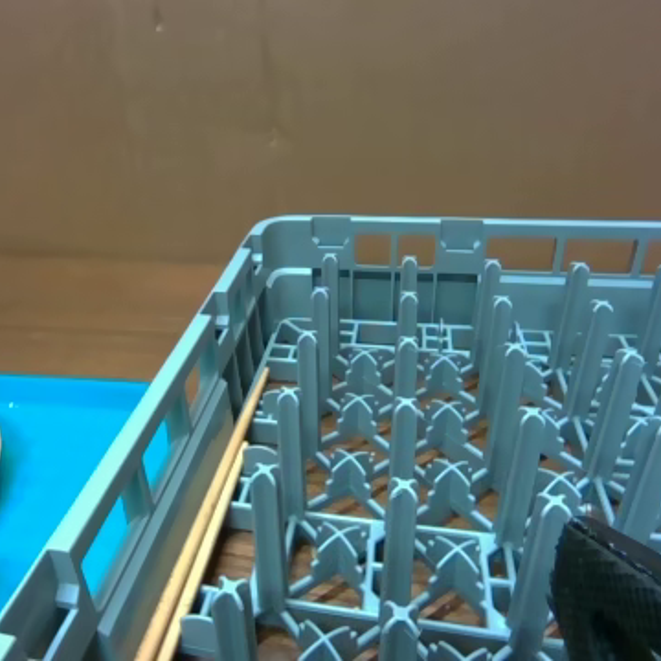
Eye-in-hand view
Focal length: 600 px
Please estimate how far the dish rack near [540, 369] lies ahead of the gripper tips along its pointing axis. about 30.3 cm
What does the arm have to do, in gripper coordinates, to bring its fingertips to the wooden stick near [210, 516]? 3.1 cm to the left, 14.2 cm down, 16.4 cm forward
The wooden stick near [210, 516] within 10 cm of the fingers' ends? nope
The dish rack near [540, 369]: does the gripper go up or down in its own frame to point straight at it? down
